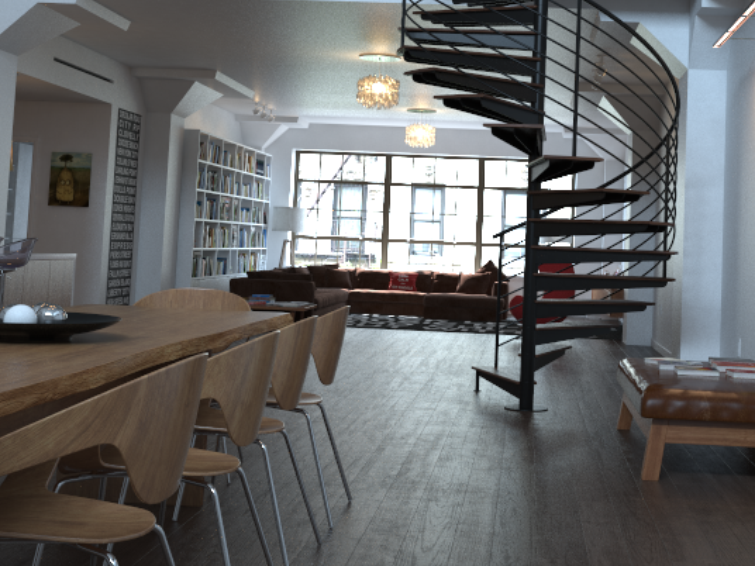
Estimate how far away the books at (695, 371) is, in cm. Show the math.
Edges: (676, 371), (720, 372)
True span ≈ 24.1 cm
Span in the image = sqrt((720 - 676)^2 + (372 - 371)^2) = 44 px
Focal length ≈ 1250 px
Distance from the camera = focal length * true span / span in the image = 1250 * 24.1 / 44 = 684.7 cm
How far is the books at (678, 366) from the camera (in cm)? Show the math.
Edges: (658, 367), (700, 364)
True span ≈ 23.8 cm
Span in the image = sqrt((700 - 658)^2 + (367 - 364)^2) = 42 px
Distance from the camera = focal length * true span / span in the image = 1250 * 23.8 / 42 = 708.3 cm
